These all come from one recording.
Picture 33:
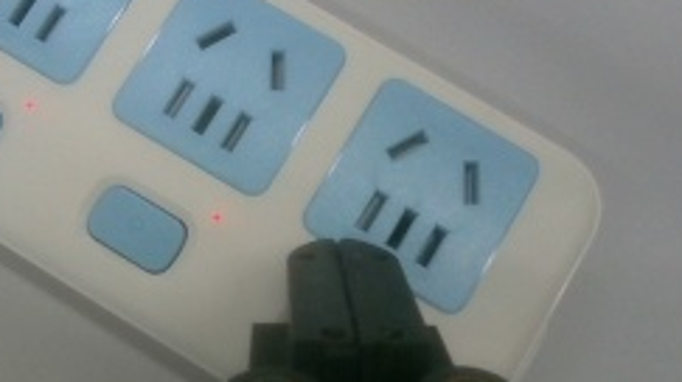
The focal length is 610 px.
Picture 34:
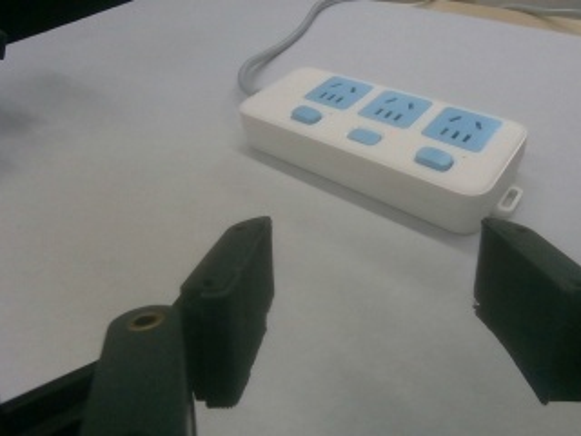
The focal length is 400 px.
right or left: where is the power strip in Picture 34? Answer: right
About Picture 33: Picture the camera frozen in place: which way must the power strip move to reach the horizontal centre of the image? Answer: right
